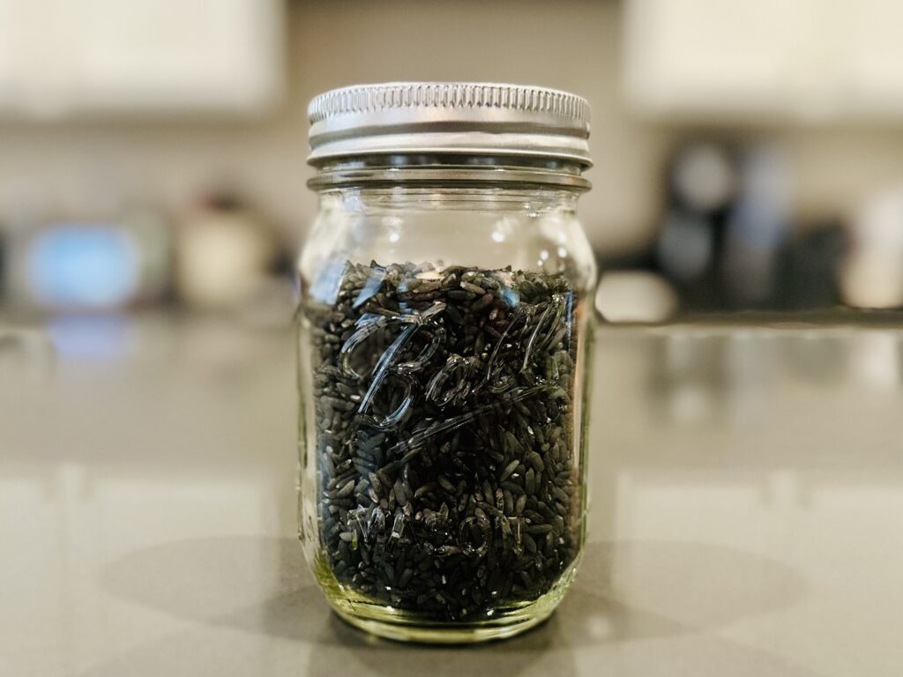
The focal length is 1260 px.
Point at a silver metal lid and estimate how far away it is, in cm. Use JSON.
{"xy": [448, 120], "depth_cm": 30.4}
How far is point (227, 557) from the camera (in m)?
0.365
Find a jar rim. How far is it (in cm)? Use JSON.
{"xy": [451, 174], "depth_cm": 31.1}
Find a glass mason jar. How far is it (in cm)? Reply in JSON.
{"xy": [447, 359], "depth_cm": 30.8}
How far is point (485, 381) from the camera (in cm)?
30.9
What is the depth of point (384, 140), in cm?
30.8
